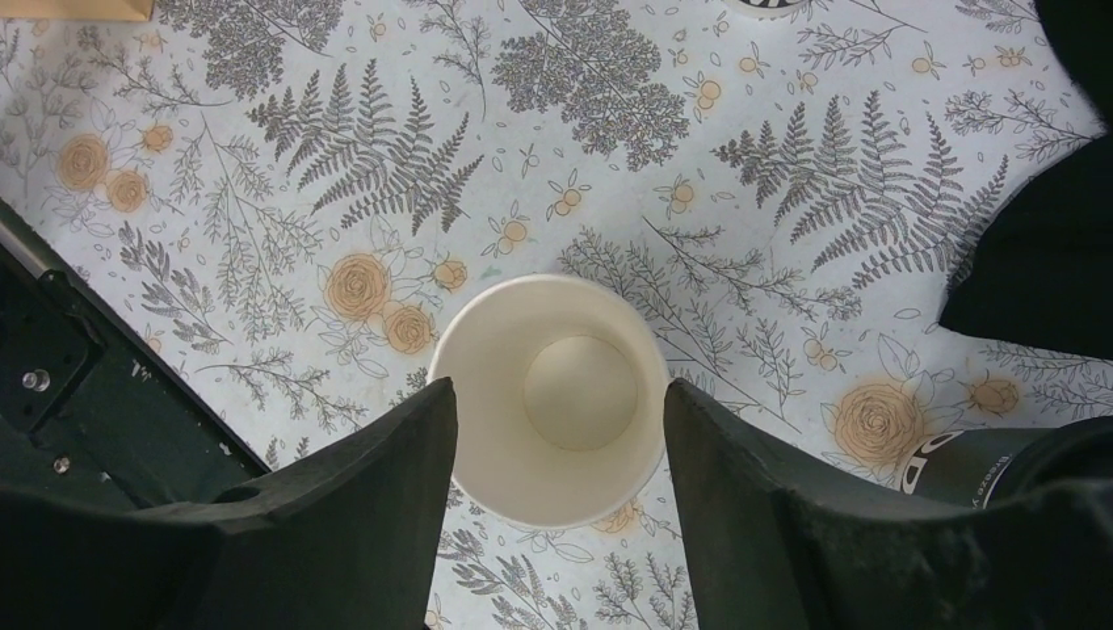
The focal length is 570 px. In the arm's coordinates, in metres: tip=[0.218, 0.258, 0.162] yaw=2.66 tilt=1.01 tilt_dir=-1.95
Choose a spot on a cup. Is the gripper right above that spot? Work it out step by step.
Cup: pixel (550, 360)
Where the gripper would land: (597, 391)
Error right in the image ≈ -0.022 m
Error up in the image ≈ 0.013 m
Image right, in the arm's axes = (cos(yaw), sin(yaw)) = (cos(2.66), sin(2.66)) = (-0.886, 0.463)
Image up, in the arm's axes = (-sin(yaw), cos(yaw)) = (-0.463, -0.886)
Move = error right · image right + error up · image up = -0.022 · (-0.886, 0.463) + 0.013 · (-0.463, -0.886) = (0.013, -0.022) m
Target = tip + move = (0.218, 0.258) + (0.013, -0.022) = (0.231, 0.236) m
Length of the move = √(0.013² + (-0.022)²) = 0.026 m
Lined up (within 0.02 m)? 0.026 ≥ 0.02, so no
